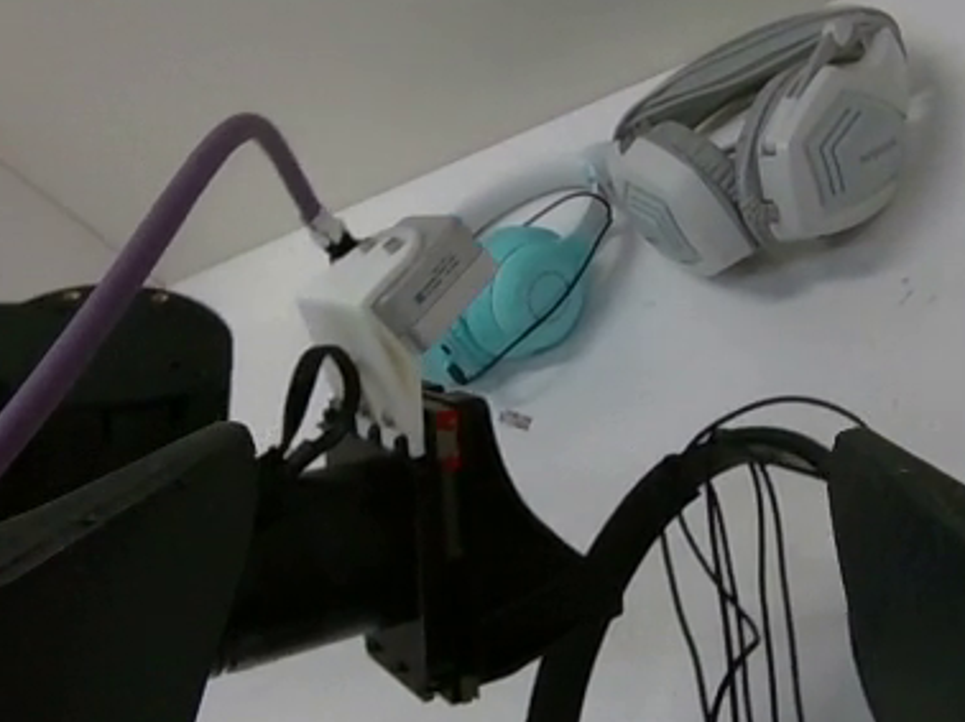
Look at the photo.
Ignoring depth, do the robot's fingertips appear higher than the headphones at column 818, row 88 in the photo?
No.
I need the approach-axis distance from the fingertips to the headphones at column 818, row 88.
I'd say 355 mm.
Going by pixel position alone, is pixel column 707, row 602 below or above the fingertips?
Pixel column 707, row 602 appears below the fingertips in the image.
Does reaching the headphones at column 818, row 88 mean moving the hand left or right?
Looks like right.
